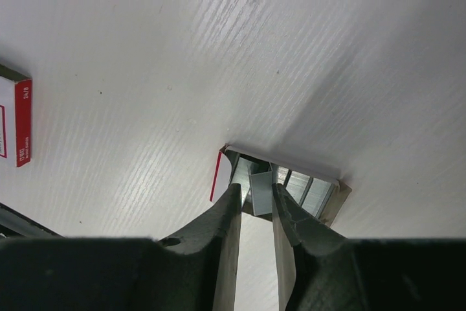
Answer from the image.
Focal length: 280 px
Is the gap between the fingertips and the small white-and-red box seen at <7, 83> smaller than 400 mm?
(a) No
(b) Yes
(b) Yes

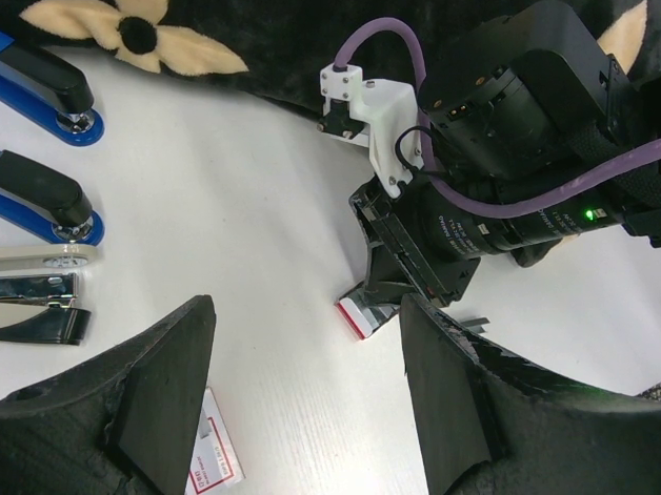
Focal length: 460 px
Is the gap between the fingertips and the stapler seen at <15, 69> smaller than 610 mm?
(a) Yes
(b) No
(a) Yes

